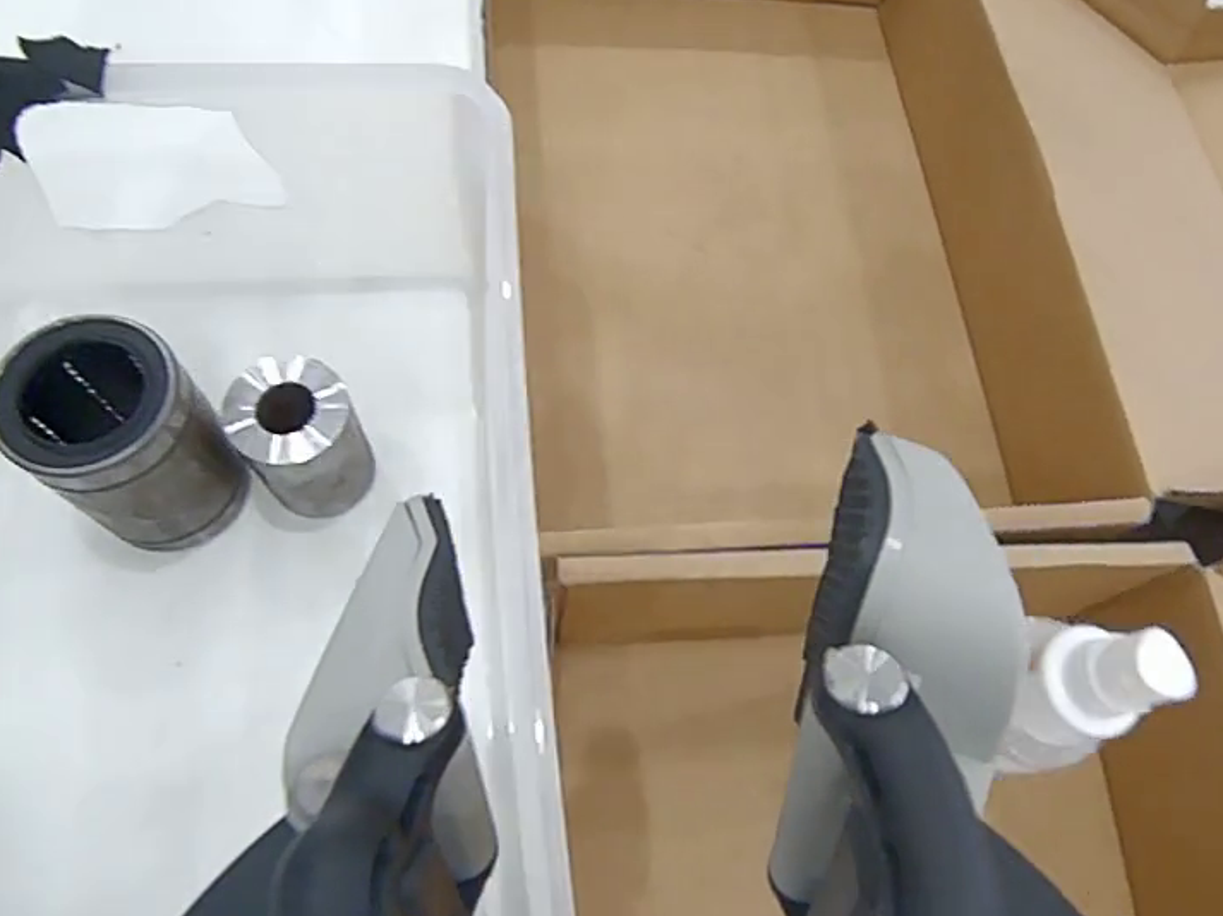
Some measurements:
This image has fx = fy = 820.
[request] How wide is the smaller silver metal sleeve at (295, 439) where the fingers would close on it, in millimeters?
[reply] 36 millimeters
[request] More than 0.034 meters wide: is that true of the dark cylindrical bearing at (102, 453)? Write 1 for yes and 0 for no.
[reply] 1
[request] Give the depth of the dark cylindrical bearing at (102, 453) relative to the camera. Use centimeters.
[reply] 22.5 centimeters
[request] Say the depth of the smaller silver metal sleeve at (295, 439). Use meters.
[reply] 0.254 meters
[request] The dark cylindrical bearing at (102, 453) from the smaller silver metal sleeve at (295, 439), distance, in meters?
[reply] 0.051 meters
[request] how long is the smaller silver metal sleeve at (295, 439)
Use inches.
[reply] 2.3 inches
